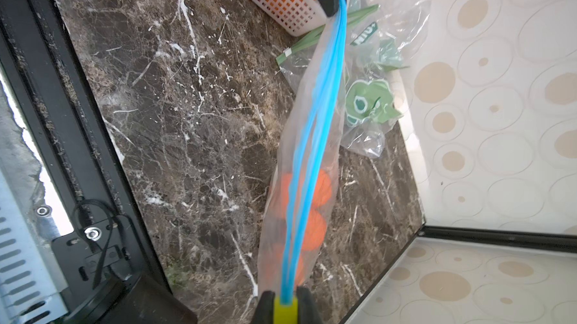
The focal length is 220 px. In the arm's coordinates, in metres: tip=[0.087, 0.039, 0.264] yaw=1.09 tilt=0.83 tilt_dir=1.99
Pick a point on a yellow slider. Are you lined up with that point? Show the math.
Yellow slider: pixel (285, 319)
Going straight down, the gripper lands at: (184, 239)
Offset right in the picture ≈ -0.008 m (measured in the arm's xy plane; from this camera angle, the point appears right of the landing spot)
Offset up in the picture ≈ -0.001 m
Picture right, in the arm's axes = (cos(yaw), sin(yaw)) = (cos(1.09), sin(1.09)) = (0.462, 0.887)
Picture up, in the arm's axes = (-sin(yaw), cos(yaw)) = (-0.887, 0.462)
Move = offset right × picture right + offset up × picture up = -0.008 × (0.462, 0.887) + (-0.001) × (-0.887, 0.462) = (-0.003, -0.008) m
Goal = tip + move = (0.087, 0.039) + (-0.003, -0.008) = (0.084, 0.031) m
Length of the move = √((-0.003)² + (-0.008)²) = 0.009 m
Lined up (within 0.02 m)? 0.009 < 0.02, so yes
